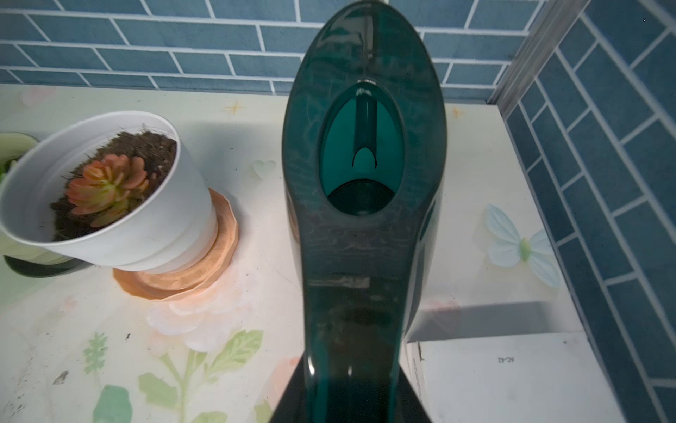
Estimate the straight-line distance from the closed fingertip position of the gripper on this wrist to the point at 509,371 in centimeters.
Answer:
19.0

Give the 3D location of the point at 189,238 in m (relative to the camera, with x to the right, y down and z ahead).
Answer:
(-0.150, 0.018, 0.234)

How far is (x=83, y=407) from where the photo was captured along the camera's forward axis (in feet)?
0.731

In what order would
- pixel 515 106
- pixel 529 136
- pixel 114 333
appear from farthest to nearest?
pixel 515 106
pixel 529 136
pixel 114 333

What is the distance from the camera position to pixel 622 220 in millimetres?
274

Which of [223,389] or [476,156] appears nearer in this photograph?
[223,389]

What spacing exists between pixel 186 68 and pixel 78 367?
435 millimetres

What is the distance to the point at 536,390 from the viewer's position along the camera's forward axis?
0.197m

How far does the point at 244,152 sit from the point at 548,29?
480 millimetres

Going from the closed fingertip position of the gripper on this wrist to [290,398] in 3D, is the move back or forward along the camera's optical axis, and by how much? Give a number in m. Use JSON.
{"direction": "back", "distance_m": 0.024}

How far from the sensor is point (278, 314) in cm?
25.9

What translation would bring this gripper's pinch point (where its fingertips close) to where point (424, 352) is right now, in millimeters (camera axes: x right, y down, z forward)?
(68, 59, 116)

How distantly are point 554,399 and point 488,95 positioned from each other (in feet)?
1.468

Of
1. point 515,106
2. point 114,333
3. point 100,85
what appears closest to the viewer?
point 114,333

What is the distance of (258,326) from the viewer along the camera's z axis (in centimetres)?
25.4

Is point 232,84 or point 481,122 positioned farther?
point 232,84

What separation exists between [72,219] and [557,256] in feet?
1.831

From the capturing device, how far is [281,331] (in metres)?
0.251

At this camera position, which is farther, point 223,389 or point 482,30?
point 482,30

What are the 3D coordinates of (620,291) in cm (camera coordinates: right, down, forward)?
(32.1, 7.7, 27.3)

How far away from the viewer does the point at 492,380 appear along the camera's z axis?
200 mm

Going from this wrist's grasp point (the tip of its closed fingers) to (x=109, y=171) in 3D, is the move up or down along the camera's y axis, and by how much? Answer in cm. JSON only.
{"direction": "up", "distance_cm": 8.8}

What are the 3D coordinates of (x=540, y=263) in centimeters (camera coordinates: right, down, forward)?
(24.9, 5.1, 29.7)

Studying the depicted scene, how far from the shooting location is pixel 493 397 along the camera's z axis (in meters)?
0.195

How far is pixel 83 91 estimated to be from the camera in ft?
1.406

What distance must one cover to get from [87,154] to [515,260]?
477 mm

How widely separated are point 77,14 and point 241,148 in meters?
0.337
